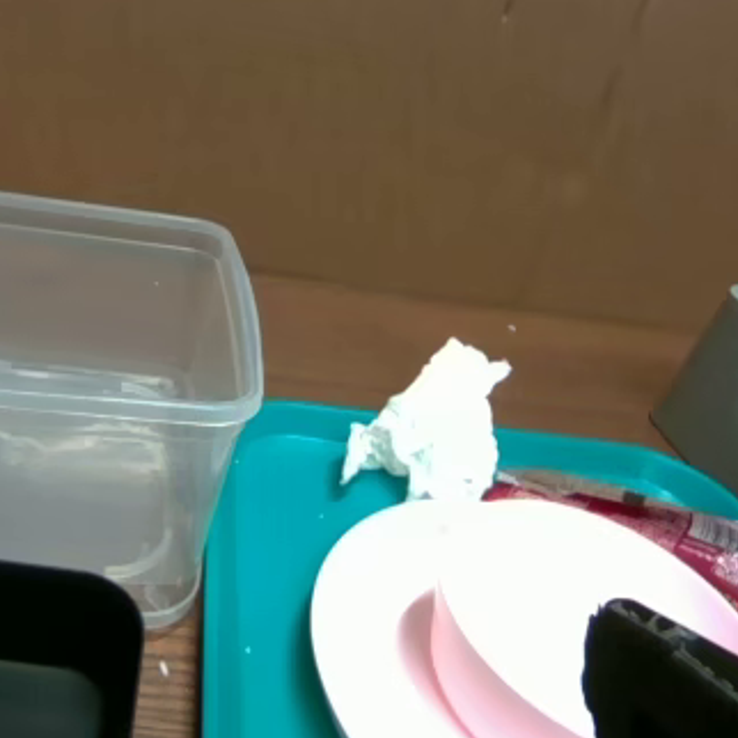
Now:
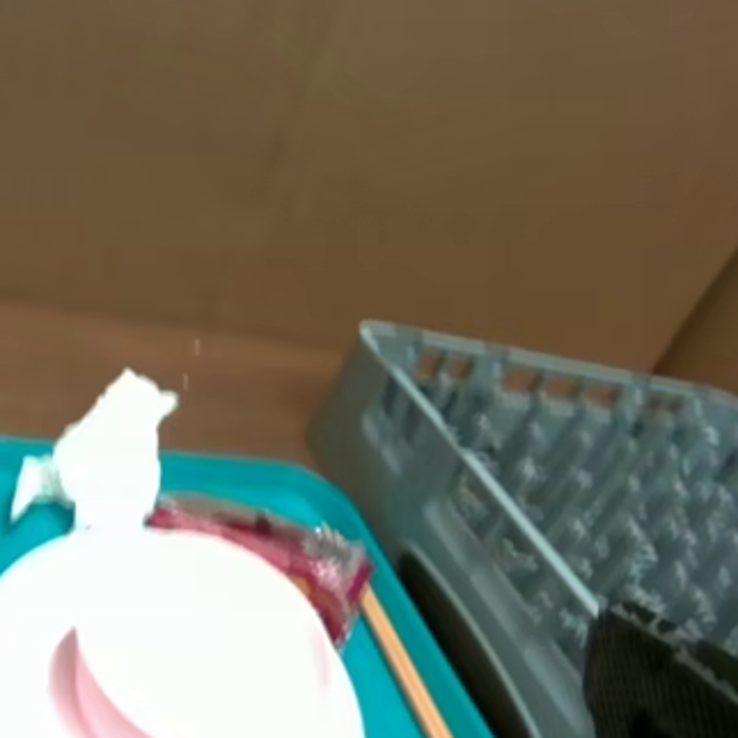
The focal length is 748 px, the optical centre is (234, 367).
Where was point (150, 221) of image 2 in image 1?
[458, 193]
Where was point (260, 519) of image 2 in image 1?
[629, 497]
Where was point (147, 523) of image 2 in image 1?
[486, 498]
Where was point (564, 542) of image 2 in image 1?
out of view
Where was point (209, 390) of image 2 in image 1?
[533, 373]
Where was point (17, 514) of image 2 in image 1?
[347, 479]
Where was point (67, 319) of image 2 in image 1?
[372, 302]
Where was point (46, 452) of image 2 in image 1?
[372, 420]
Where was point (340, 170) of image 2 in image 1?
[684, 116]
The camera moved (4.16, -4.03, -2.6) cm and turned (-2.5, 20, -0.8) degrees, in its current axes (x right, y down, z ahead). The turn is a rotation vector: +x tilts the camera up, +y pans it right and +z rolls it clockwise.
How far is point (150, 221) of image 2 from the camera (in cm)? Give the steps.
Same point in image 1: (458, 193)
Lens distortion: small
With the camera's turn undone = (458, 193) rotated by (2.5, -20, 0.8) degrees = (194, 167)
Parallax in y = 167 - 221 = -54 px
Pixels from centre = 167 - 367 = -200 px
Depth = (focal length * move down - pixels from centre * move ahead) / parallax = (748 * (-4.03) - (-200) * (-2.6)) / (-54) = (-3014.44 - 520) / (-54) = -3534.44 / (-54) = 65.5 cm
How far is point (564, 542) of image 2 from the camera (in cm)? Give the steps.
Same point in image 1: out of view, so can't triangulate
Depth by eye ~ 59.9 cm
